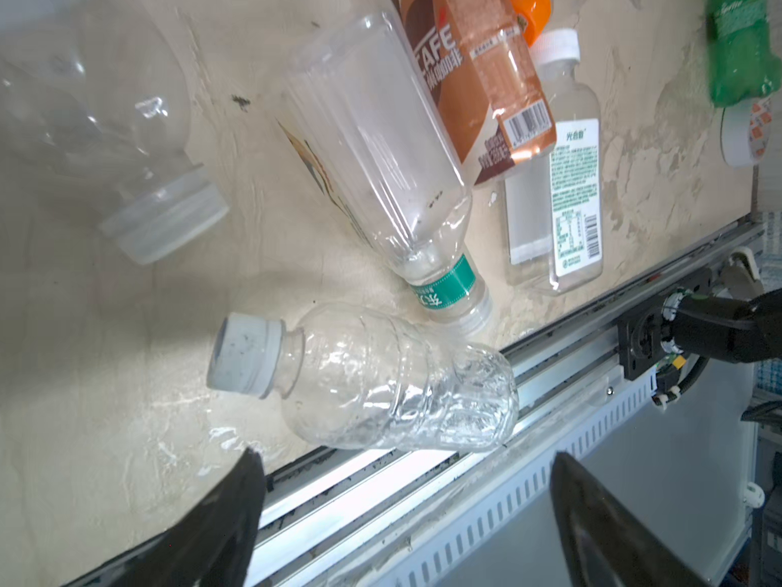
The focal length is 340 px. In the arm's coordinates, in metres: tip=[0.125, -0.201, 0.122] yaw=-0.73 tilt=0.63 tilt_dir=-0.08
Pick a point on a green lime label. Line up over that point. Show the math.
Green lime label: pixel (437, 295)
Spot straight below the gripper: (339, 394)
Offset right in the image ≈ 0.063 m
Offset up in the image ≈ 0.031 m
Image right, in the arm's axes = (cos(yaw), sin(yaw)) = (cos(-0.73), sin(-0.73)) = (0.745, -0.667)
Image up, in the arm's axes = (-sin(yaw), cos(yaw)) = (0.667, 0.745)
Move = offset right × image right + offset up × image up = 0.063 × (0.745, -0.667) + 0.031 × (0.667, 0.745) = (0.068, -0.019) m
New position = tip + move = (0.125, -0.201) + (0.068, -0.019) = (0.193, -0.220) m
Length of the move = √(0.068² + (-0.019)²) = 0.071 m
Lined up already (within 0.02 m)? 0.071 ≥ 0.02, so no
